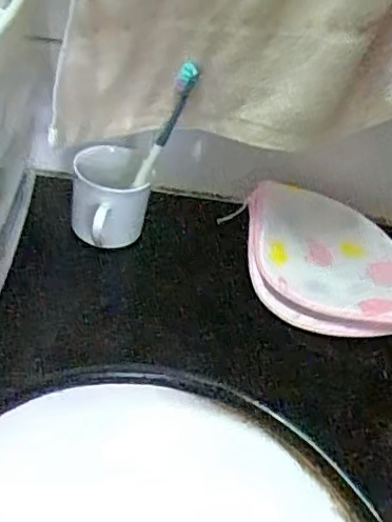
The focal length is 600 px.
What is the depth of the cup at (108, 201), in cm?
58.4
